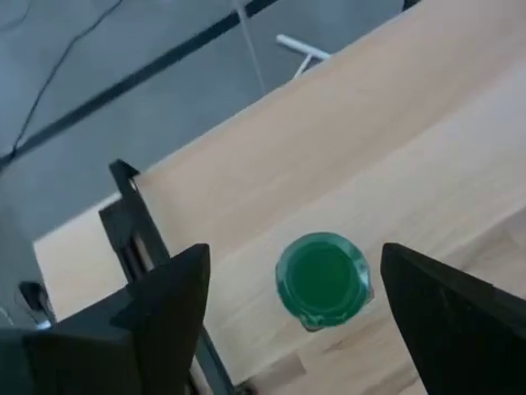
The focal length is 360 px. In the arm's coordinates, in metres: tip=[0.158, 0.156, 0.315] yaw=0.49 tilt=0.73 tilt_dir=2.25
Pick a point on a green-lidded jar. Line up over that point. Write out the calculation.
Green-lidded jar: at (321, 279)
Going straight down, the gripper lands at: (312, 287)
Gap right in the image ≈ 0.004 m
Gap up in the image ≈ 0.003 m
Image right, in the arm's axes = (cos(yaw), sin(yaw)) = (cos(0.49), sin(0.49)) = (0.882, 0.471)
Image up, in the arm's axes = (-sin(yaw), cos(yaw)) = (-0.471, 0.882)
Move = gap right * image right + gap up * image up = 0.004 * (0.882, 0.471) + 0.003 * (-0.471, 0.882) = (0.002, 0.005) m
Target = tip + move = (0.158, 0.156) + (0.002, 0.005) = (0.160, 0.161) m
Distance to move = sqrt(0.002^2 + 0.005^2) = 0.005 m
Lined up before the move (within 0.02 m)? 0.005 < 0.02, so yes
